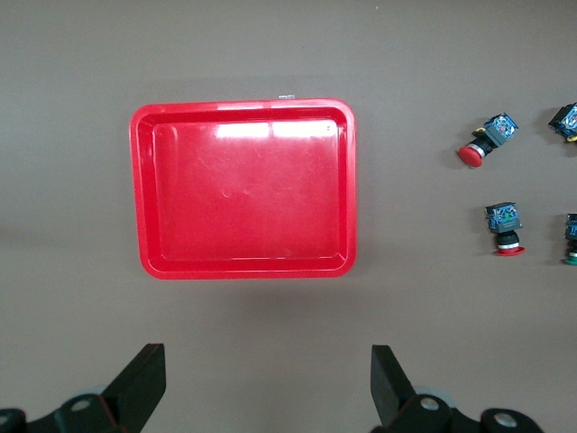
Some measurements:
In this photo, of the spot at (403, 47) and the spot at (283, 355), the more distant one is the spot at (283, 355).
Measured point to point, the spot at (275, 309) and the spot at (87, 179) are 372 millimetres apart.
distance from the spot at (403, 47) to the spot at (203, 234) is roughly 418 millimetres
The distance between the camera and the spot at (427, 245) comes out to 560 millimetres.
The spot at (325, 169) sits 541 millimetres from the camera.
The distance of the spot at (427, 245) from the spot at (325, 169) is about 206 millimetres.
